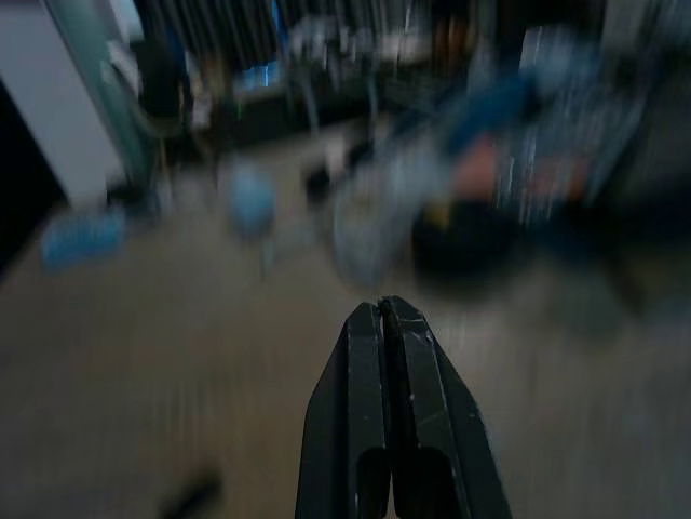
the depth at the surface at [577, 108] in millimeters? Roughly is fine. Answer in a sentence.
As far as I can tell, the surface at [577, 108] is 361 millimeters from the camera.
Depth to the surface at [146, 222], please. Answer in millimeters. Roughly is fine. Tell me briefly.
The depth of the surface at [146, 222] is 549 millimeters.
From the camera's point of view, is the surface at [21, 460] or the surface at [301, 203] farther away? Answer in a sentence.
Checking the surface at [301, 203] against the surface at [21, 460], the farther from the camera turns out to be the surface at [301, 203].
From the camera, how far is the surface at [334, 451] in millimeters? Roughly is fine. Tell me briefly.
The depth of the surface at [334, 451] is 67 millimeters.
